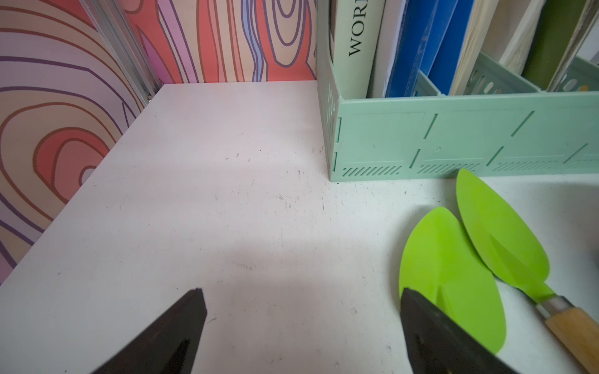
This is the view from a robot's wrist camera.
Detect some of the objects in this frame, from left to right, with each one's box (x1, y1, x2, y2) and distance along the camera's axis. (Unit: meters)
1. green plastic basket: [316, 12, 599, 181], 0.178 m
2. book: [329, 0, 385, 99], 0.208 m
3. book: [368, 0, 407, 98], 0.187 m
4. book: [386, 0, 438, 97], 0.177 m
5. green garden trowel: [399, 208, 506, 353], 0.168 m
6. book: [420, 0, 457, 75], 0.164 m
7. book: [428, 0, 474, 95], 0.194 m
8. book: [449, 0, 498, 95], 0.217 m
9. green garden trowel: [456, 169, 599, 374], 0.179 m
10. book: [482, 0, 545, 75], 0.195 m

